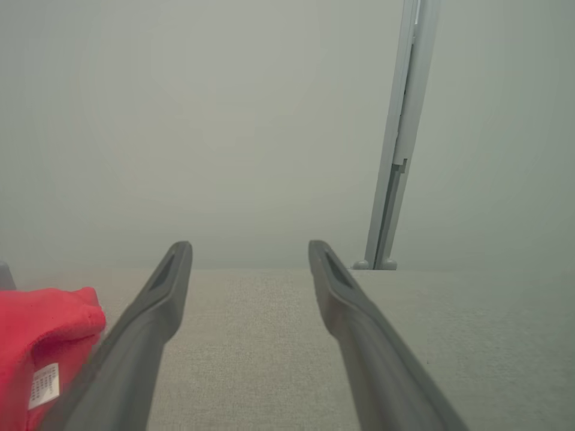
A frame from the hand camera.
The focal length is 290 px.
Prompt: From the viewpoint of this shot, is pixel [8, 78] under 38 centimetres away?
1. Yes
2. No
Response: 2. No

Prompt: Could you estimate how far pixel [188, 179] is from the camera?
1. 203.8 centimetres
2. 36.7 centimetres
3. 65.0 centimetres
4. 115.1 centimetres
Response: 3. 65.0 centimetres

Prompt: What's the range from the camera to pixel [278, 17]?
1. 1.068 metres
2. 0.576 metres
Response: 2. 0.576 metres

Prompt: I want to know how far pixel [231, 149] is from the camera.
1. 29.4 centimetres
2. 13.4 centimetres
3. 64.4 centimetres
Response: 3. 64.4 centimetres

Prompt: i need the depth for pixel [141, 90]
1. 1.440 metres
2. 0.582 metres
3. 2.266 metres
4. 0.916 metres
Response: 2. 0.582 metres

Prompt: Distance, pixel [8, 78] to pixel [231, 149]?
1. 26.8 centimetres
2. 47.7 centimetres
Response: 2. 47.7 centimetres

